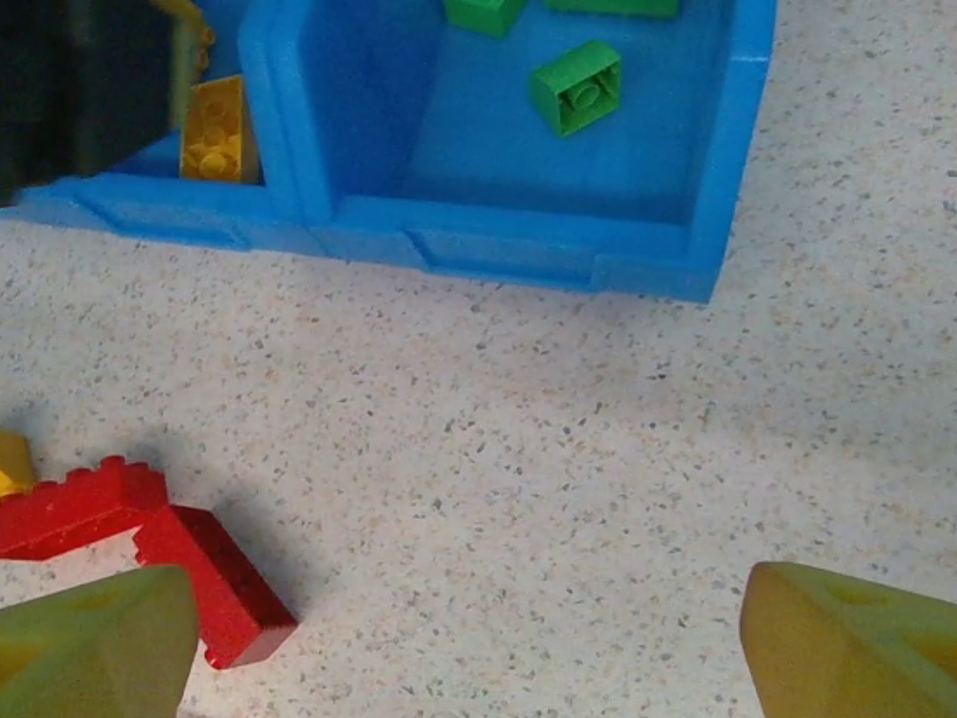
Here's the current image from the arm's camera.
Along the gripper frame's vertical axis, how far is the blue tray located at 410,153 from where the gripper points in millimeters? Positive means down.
-13
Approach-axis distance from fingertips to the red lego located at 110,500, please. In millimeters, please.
142
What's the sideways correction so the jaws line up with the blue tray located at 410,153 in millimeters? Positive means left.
25
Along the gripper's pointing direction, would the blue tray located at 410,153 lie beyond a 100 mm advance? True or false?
true
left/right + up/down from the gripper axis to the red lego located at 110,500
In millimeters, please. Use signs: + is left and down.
[138, 99]
